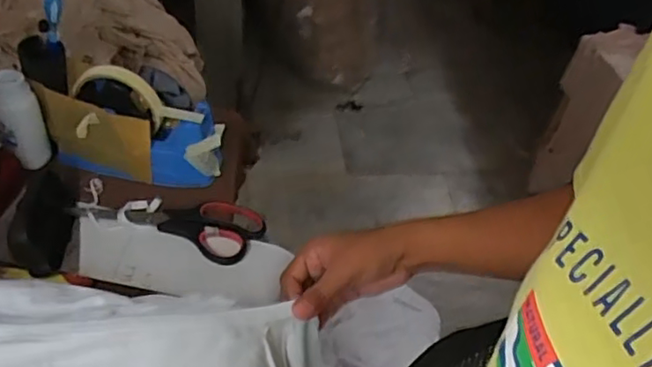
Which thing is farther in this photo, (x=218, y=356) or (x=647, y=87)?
(x=218, y=356)

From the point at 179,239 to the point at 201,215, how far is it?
0.03m

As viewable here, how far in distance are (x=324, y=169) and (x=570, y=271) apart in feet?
5.21

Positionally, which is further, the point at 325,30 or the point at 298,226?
the point at 325,30

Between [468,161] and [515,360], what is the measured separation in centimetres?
164.2

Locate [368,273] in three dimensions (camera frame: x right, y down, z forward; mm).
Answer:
(36, 75, 508)

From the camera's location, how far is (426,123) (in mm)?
1944

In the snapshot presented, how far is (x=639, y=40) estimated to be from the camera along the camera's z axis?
1509mm

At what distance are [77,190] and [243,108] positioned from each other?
140.3 centimetres

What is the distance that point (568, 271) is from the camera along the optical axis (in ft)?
0.76

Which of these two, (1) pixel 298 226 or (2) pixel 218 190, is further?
(1) pixel 298 226

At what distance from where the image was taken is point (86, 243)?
0.56 meters

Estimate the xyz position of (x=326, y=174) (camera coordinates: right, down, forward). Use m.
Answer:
(0.001, -0.027, 1.798)

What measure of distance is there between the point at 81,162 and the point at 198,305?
0.817 feet

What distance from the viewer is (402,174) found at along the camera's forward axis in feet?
5.93

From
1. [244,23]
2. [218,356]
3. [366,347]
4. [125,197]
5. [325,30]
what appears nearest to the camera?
[218,356]

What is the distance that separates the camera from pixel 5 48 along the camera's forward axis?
0.68m

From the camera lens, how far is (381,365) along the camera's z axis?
0.85 m

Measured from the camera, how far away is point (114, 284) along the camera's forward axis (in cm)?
53.0

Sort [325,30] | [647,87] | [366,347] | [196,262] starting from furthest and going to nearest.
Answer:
[325,30] > [366,347] > [196,262] > [647,87]

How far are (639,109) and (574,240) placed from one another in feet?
0.19

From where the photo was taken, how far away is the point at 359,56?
81.58 inches

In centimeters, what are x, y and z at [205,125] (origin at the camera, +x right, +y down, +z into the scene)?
(-11.8, -5.7, 59.8)
